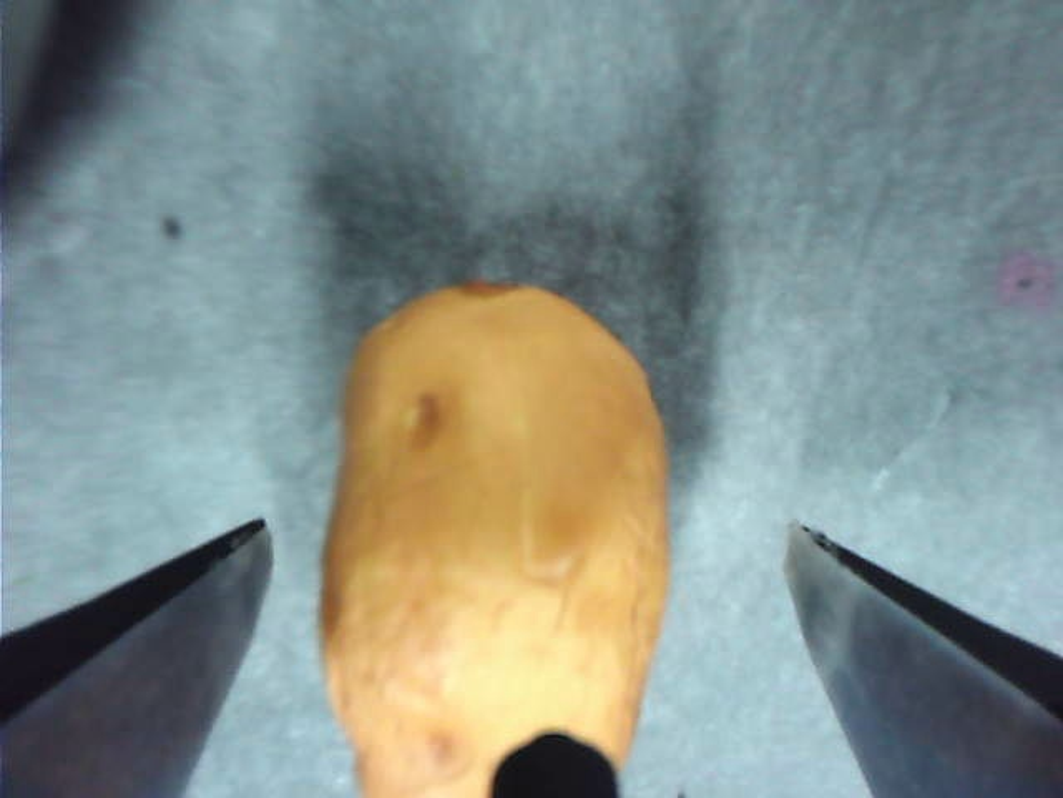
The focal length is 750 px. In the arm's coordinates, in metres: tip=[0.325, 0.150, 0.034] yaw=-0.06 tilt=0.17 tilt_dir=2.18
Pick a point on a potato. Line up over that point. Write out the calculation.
Potato: at (494, 532)
Spot straight below the gripper: (543, 541)
Offset right in the image ≈ -0.004 m
Offset up in the image ≈ 0.016 m
Image right, in the arm's axes = (cos(yaw), sin(yaw)) = (cos(-0.06), sin(-0.06)) = (0.998, -0.060)
Image up, in the arm's axes = (-sin(yaw), cos(yaw)) = (0.060, 0.998)
Move = offset right × image right + offset up × image up = -0.004 × (0.998, -0.060) + 0.016 × (0.060, 0.998) = (-0.003, 0.016) m
Target = tip + move = (0.325, 0.150) + (-0.003, 0.016) = (0.322, 0.166) m
Length of the move = √((-0.003)² + 0.016²) = 0.016 m
Lined up to begin with (within 0.02 m)? 0.016 < 0.02, so yes
